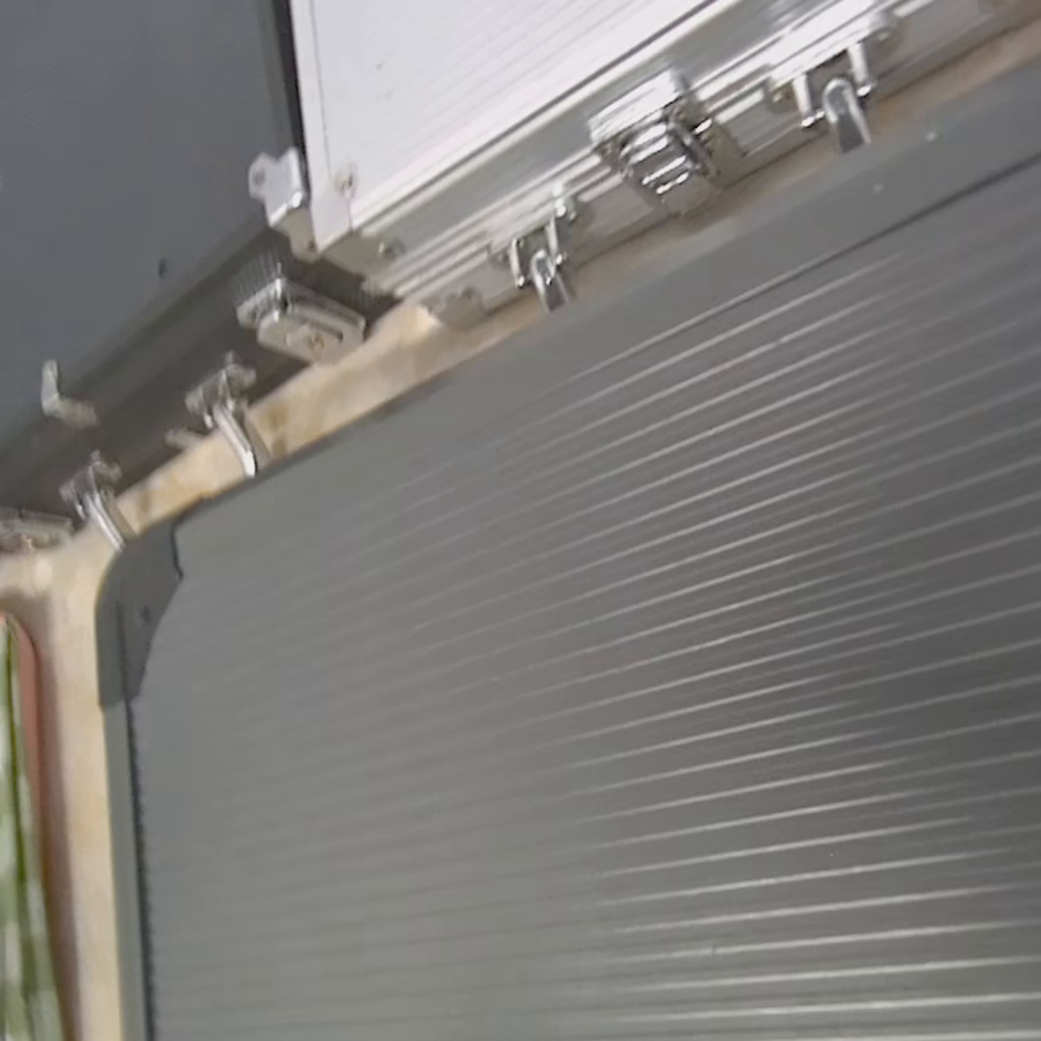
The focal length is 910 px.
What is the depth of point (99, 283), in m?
0.325
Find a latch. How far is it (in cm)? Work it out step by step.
Location: (661, 139)
Endpoints: (626, 179), (709, 111)
Span in the image = √((709 - 626)² + (179 - 111)²) = 107 px
Actual span ≈ 2.7 cm
Distance = focal length · actual span / span in the image = 910 · 2.7 / 107 = 23.0 cm
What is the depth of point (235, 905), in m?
0.218
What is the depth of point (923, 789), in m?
0.142
